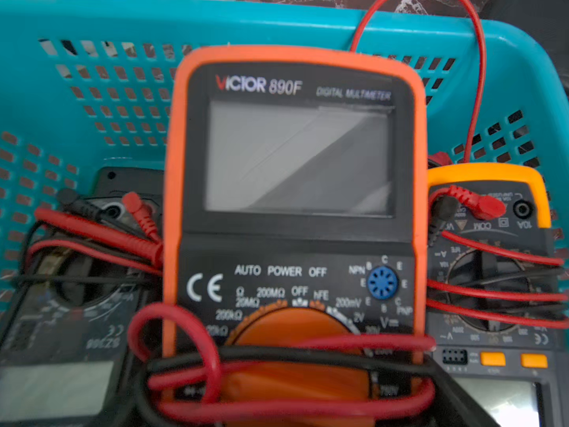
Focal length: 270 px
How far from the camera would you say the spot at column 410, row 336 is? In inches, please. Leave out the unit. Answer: 2.8
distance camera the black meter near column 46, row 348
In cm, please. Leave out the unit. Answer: 11.5
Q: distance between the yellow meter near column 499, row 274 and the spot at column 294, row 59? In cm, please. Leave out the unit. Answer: 12.5
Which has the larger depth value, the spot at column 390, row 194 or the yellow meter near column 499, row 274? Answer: yellow meter near column 499, row 274
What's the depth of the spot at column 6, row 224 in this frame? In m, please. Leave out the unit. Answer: 0.155
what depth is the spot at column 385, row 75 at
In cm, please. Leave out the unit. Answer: 8.0
